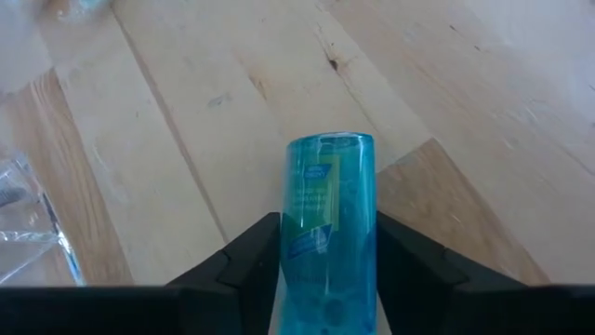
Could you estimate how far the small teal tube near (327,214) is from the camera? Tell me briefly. 8.5 centimetres from the camera.
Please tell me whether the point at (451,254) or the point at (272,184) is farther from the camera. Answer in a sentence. The point at (272,184) is the farther one.
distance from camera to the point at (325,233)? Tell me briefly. Estimated at 8.4 centimetres.
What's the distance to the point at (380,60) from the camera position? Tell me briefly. Estimated at 10.9 centimetres.
